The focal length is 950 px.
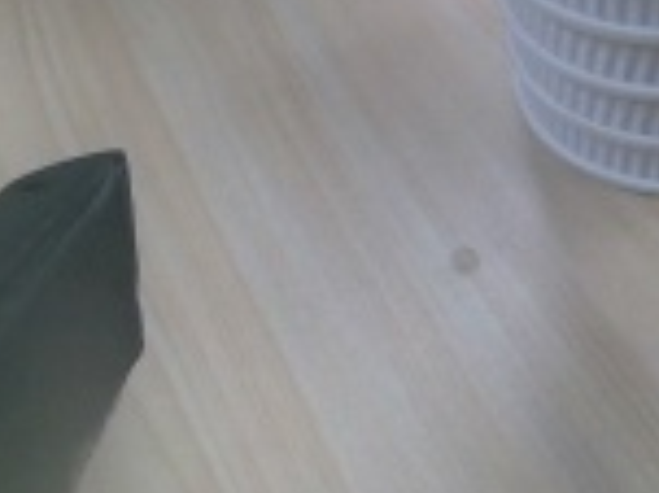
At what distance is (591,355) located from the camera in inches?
7.06

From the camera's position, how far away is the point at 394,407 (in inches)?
7.31

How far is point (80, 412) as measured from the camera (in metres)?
0.088

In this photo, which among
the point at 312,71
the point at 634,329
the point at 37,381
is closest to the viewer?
the point at 37,381

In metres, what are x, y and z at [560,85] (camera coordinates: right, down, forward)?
(0.046, -0.032, 0.185)

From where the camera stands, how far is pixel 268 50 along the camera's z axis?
0.830 ft

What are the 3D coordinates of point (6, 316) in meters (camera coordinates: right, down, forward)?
(-0.024, 0.005, 0.074)

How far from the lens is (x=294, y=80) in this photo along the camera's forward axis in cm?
24.4

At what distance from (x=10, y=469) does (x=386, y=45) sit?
0.605 ft

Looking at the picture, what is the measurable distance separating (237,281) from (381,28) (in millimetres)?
80

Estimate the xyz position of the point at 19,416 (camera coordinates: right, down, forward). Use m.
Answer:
(-0.023, 0.013, 0.076)

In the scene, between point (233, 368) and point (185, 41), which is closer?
point (233, 368)

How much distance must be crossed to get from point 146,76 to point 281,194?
64mm

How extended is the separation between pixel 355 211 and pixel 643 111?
0.226 ft

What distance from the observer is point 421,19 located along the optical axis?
0.799 feet

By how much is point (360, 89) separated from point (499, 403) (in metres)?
0.091

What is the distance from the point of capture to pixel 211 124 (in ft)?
0.798

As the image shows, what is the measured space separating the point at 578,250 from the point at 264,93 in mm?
94

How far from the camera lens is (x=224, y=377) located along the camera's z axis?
20.0 centimetres

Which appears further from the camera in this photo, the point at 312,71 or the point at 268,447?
the point at 312,71

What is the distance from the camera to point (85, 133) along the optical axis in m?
0.254

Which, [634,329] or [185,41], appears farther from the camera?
[185,41]

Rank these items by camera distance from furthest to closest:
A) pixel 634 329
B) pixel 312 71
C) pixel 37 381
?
pixel 312 71
pixel 634 329
pixel 37 381
